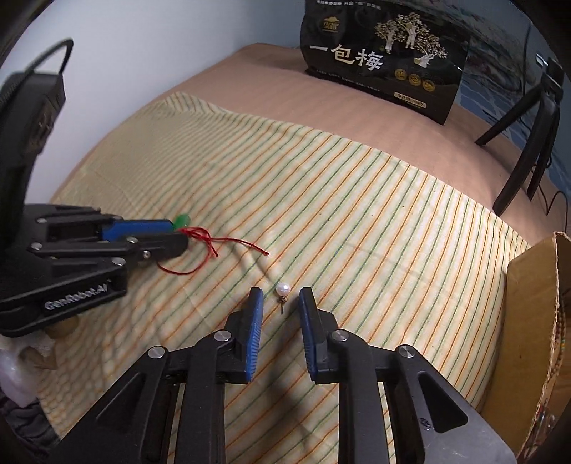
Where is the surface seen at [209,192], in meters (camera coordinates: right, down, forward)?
(-0.058, -0.036, 0.168)

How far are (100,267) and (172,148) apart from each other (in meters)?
0.17

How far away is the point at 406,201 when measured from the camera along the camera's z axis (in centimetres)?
14.9

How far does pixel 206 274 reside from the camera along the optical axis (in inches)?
5.37

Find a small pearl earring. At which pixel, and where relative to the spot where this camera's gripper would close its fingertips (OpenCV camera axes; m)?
[282,288], offset (0.000, -0.007, -0.003)

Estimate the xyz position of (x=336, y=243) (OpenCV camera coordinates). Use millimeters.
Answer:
(36, 4, 138)

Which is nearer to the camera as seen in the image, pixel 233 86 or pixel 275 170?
pixel 275 170

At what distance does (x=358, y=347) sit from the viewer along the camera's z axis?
0.231ft

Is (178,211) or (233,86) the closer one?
(178,211)

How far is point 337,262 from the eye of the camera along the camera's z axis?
0.13 metres

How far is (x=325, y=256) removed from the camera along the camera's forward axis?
0.14 m

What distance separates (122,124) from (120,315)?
313mm

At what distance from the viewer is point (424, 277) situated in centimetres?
12.0

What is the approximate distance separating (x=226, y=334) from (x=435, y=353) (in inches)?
4.82

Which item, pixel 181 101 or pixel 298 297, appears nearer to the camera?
pixel 298 297

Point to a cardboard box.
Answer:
[531, 303]

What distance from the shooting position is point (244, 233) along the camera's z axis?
148 millimetres

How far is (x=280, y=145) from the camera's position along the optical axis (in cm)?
18.7

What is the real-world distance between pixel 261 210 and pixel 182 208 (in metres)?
0.07

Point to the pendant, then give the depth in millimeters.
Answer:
[182,220], 157 millimeters
